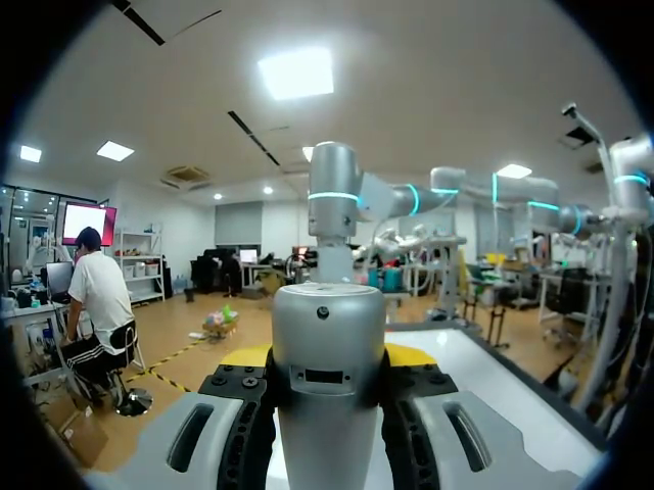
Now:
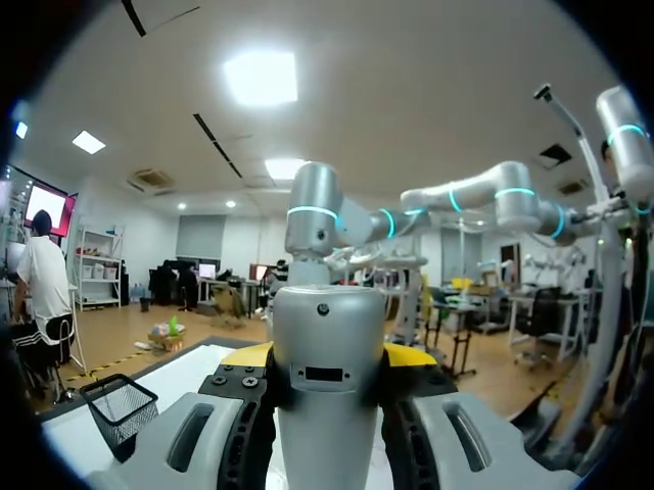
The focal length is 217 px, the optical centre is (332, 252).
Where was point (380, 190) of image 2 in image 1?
[411, 169]
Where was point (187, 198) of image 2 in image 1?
[223, 189]
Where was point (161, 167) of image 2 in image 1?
[196, 164]
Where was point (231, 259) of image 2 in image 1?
[272, 243]
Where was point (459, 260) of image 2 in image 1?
[493, 235]
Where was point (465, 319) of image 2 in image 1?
[499, 294]
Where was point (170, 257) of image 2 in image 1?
[209, 246]
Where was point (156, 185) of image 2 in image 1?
[191, 180]
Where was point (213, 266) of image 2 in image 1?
[254, 251]
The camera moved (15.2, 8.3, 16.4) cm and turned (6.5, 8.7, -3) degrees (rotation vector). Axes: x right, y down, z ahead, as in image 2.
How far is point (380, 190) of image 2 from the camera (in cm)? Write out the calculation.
Same point in image 1: (411, 169)
Lens distortion: too large to triangulate
Estimated depth ≈ 380.9 cm
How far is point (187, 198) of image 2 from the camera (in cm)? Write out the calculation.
Same point in image 1: (223, 189)
Lens distortion: too large to triangulate
Estimated depth ≈ 387.0 cm
